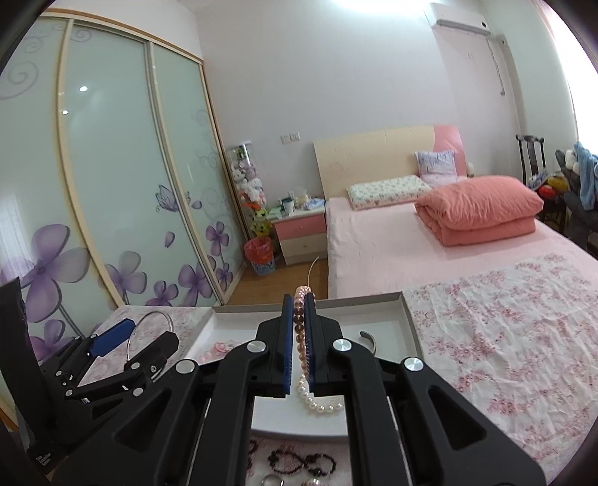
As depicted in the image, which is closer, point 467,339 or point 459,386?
point 459,386

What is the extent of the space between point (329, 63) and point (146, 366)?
92.37 inches

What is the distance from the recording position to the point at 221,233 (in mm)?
1910

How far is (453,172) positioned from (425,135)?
1.408 ft

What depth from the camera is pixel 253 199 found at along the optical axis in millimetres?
2055

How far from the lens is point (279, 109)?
188.5 cm

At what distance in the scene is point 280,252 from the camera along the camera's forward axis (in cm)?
219.7

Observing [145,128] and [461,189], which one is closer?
[461,189]

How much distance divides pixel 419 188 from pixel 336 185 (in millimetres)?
755

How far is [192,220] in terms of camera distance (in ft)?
4.92

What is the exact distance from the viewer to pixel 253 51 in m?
1.64

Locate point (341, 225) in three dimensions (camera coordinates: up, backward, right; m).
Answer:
(0.115, -1.503, 0.280)

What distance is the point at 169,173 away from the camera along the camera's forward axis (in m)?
1.32

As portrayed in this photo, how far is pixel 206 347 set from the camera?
0.33 metres

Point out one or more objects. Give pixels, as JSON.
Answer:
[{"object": "pink pearl-bead bracelet", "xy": [301, 337]}]

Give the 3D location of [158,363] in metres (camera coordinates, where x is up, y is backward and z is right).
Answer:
(-0.083, -0.121, -0.097)

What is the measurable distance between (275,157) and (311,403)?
2127mm

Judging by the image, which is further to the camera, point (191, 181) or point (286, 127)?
point (286, 127)
